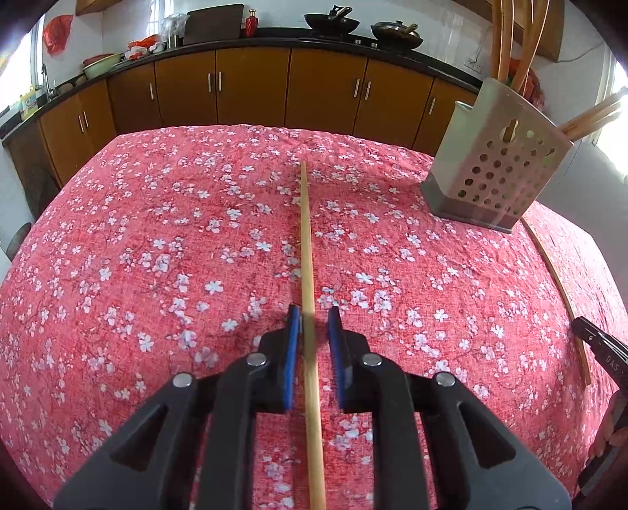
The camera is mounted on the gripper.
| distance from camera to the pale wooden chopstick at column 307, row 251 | 15.7 centimetres |
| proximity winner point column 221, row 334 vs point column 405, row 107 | Point column 221, row 334 |
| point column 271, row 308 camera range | 13.1 centimetres |
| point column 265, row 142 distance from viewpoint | 25.5 centimetres |
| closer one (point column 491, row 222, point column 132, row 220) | Point column 132, row 220 |
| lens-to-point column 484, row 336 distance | 13.3 centimetres |
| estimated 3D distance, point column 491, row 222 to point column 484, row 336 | 14.4 centimetres |
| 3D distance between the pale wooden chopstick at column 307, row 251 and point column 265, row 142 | 17.0 centimetres |
